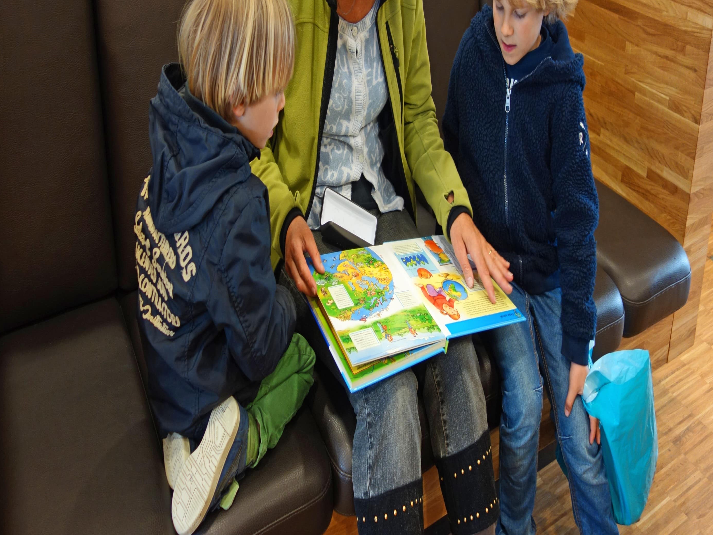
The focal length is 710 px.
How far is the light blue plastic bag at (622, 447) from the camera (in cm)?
126.6
